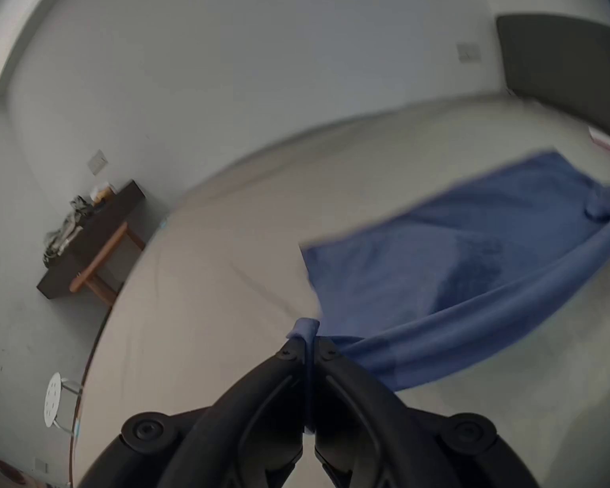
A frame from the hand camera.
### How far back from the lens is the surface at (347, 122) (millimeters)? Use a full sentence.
The surface at (347, 122) has a depth from the camera of 932 millimetres.

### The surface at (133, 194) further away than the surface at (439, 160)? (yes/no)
Yes

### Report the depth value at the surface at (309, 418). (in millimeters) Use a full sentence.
The estimated depth of the surface at (309, 418) from the camera is 83 millimetres.

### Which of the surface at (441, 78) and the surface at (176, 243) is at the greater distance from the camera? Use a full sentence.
Of the two, the surface at (441, 78) and the surface at (176, 243), the farther is the surface at (441, 78).

